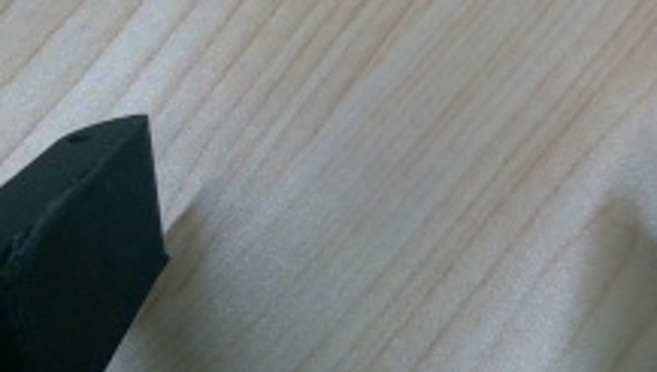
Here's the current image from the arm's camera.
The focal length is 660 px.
Between point <522, 74> and point <137, 201>, which is further from where the shot was taken?
=> Point <522, 74>
Give the depth of point <89, 140> relative to the camera.
=> 84mm
what is distance of point <346, 4> to the camera
=> 120mm
Straight-line distance, point <92, 137> to point <168, 340>?
=> 32mm
Which of these two is further from the camera: point <158, 19>, point <168, 340>?
=> Point <158, 19>
How far back from the lens is point <92, 137>?
=> 85mm
Calculate the distance from point <346, 4> to point <158, 19>.
=> 35mm
